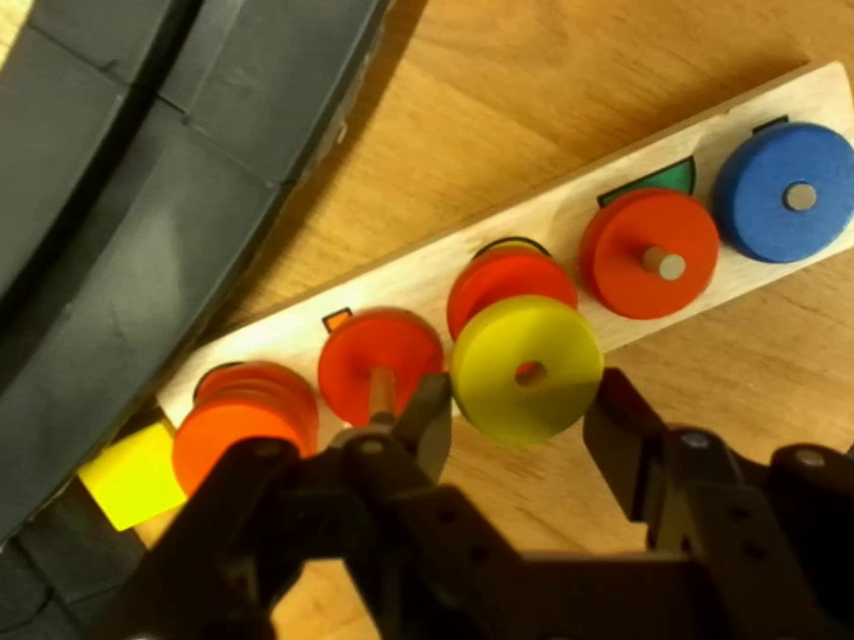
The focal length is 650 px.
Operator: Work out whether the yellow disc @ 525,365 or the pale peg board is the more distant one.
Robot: pale peg board
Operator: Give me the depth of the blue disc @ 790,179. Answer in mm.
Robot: 174
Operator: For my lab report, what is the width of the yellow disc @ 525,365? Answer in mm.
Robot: 35
